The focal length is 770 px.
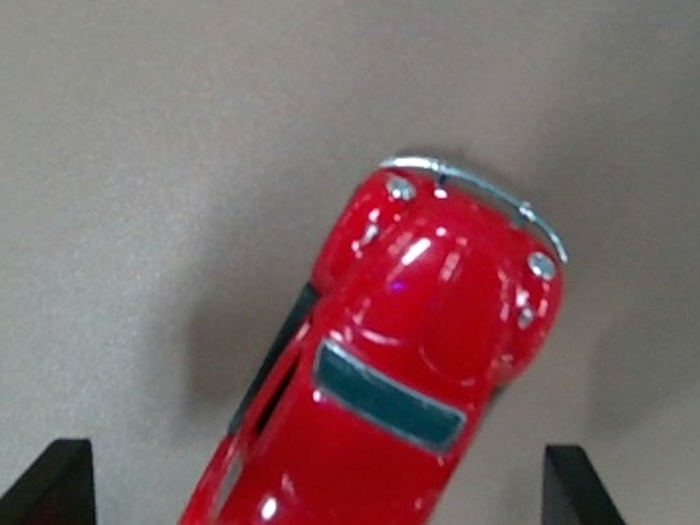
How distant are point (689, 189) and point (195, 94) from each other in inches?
4.32

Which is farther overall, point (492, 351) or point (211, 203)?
point (211, 203)

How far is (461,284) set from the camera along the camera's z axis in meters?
0.147

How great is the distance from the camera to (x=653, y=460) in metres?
0.174

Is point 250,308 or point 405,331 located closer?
point 405,331

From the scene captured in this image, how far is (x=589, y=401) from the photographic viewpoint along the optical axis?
173mm

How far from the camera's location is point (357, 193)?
158 mm

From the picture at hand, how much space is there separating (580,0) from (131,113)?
0.101 metres

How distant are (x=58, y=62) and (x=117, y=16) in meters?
0.017

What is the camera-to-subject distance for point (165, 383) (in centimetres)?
18.2

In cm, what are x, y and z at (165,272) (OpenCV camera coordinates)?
(-4.2, 0.2, 17.7)

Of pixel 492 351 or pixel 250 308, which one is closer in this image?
pixel 492 351

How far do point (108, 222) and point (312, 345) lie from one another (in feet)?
0.197

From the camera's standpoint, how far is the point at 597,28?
15.7cm

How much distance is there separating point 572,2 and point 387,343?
3.21 inches

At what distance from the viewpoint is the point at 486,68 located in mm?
161

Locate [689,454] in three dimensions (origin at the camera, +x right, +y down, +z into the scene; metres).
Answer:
(0.076, 0.043, 0.173)

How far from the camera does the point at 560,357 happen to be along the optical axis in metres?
0.172

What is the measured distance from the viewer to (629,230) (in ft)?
0.542

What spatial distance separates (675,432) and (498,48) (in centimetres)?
9.4

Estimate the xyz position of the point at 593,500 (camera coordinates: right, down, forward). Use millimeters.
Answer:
(40, 39, 130)
